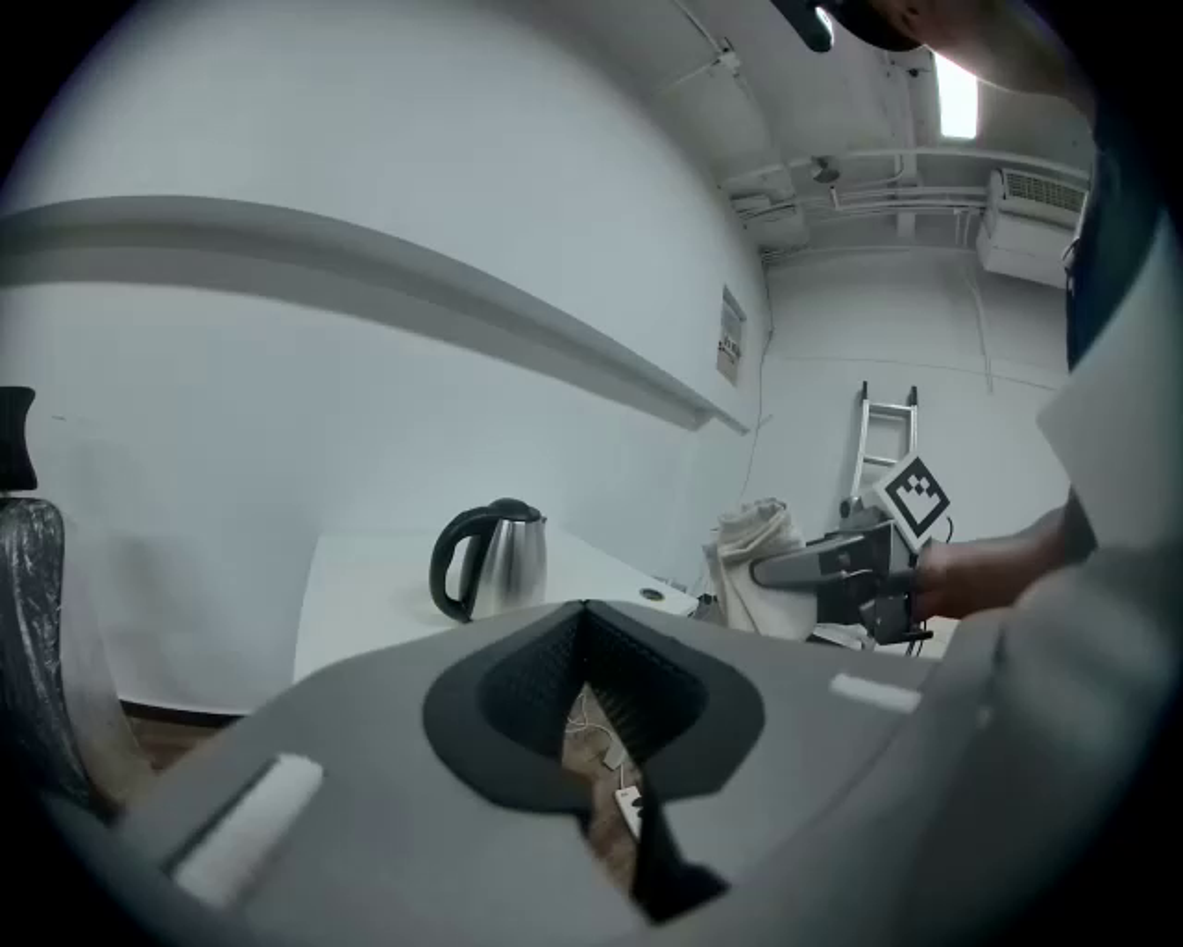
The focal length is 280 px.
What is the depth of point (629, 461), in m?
1.285
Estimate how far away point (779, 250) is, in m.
1.628
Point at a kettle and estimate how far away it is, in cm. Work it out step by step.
Pixel: (503, 578)
Endpoints: (431, 560), (544, 560)
Apparent size = 544 - 431 = 113 px
Real size ≈ 17.5 cm
Depth = focal length * real size / apparent size = 280 * 17.5 / 113 = 43.4 cm
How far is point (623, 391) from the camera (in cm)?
116.5
